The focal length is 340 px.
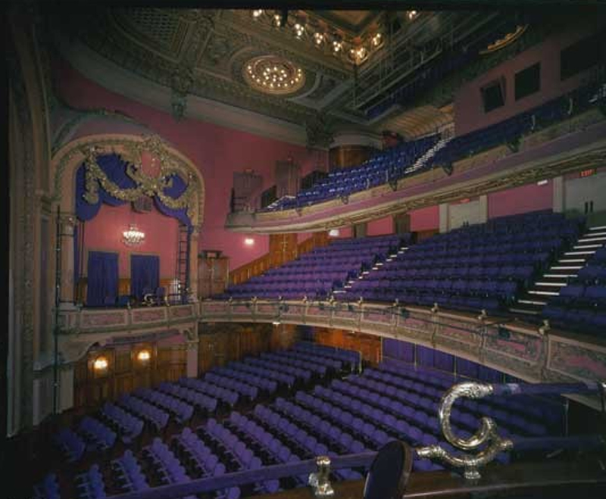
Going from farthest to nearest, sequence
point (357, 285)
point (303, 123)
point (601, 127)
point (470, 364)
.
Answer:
point (303, 123) > point (357, 285) > point (470, 364) > point (601, 127)

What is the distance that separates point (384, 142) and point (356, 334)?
7.94 meters

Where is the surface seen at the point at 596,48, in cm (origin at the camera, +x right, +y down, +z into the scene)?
(621, -425, 728)

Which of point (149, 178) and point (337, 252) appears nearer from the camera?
point (149, 178)

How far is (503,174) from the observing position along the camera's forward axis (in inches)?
243

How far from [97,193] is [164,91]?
3749mm

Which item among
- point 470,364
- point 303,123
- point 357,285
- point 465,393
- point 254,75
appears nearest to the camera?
point 465,393

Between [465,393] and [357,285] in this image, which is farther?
[357,285]

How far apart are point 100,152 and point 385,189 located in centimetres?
648

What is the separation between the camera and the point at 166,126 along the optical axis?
31.5 ft

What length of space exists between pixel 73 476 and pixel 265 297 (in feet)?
16.9

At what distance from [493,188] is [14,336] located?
856 cm

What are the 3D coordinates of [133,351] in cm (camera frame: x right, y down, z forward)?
(-421, 255, 856)

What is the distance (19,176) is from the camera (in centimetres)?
536

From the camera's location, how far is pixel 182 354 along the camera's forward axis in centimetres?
930

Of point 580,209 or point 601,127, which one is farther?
point 580,209

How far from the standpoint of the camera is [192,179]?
9.35m

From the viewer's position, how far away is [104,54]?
26.0 ft

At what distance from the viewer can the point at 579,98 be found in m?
5.72

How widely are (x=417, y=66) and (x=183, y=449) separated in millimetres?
8923

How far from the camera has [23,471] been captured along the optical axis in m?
4.96

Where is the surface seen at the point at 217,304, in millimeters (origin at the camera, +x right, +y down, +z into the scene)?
(-2290, 1486, 9242)

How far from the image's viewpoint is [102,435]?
239 inches
